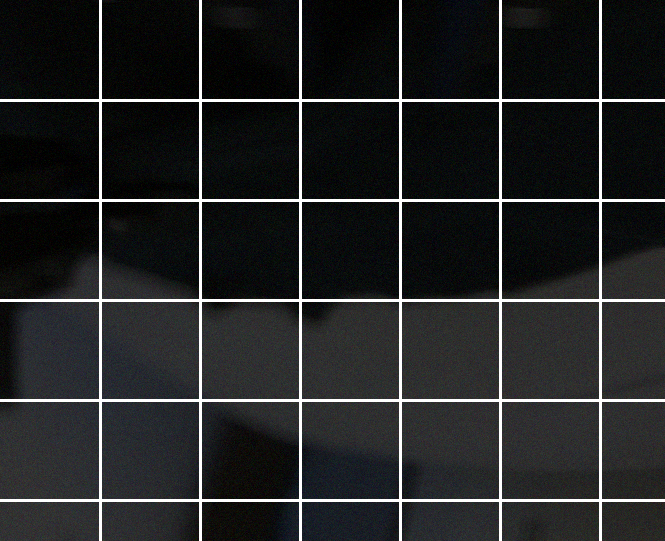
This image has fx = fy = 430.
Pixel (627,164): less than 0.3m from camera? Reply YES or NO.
YES
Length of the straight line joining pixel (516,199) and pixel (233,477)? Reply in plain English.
roughly 2.625m
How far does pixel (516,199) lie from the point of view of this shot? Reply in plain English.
About 0.167m from the camera.
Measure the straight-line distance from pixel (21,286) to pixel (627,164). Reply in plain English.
About 0.219m.
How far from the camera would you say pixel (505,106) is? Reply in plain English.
Estimated at 0.130m.
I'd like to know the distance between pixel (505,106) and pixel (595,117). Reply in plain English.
They're about 0.034m apart.
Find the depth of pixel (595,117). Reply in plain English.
Close to 0.122m.
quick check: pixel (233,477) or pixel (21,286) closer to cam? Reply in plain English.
Should be pixel (21,286).
